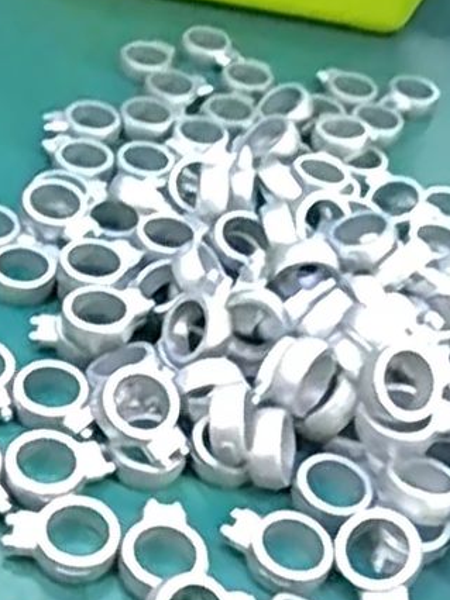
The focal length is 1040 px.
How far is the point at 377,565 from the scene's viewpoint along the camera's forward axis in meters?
0.322

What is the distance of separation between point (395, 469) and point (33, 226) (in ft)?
0.549

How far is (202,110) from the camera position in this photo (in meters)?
0.495

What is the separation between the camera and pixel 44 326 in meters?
0.367

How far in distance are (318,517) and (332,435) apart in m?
0.032

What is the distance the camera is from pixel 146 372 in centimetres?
34.0

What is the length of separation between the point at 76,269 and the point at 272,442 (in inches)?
4.14

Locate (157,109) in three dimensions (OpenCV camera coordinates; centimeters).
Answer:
(-3.2, -8.8, 48.8)

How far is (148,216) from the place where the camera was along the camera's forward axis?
410mm

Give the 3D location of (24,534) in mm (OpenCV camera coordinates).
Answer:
(-59, 70, 300)

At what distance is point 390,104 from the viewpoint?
52.9 cm

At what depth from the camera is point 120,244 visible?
1.291 feet

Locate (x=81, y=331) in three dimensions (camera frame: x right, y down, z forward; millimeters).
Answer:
(-50, 11, 358)

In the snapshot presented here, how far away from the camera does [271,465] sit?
0.329m

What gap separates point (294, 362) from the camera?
34.1 cm
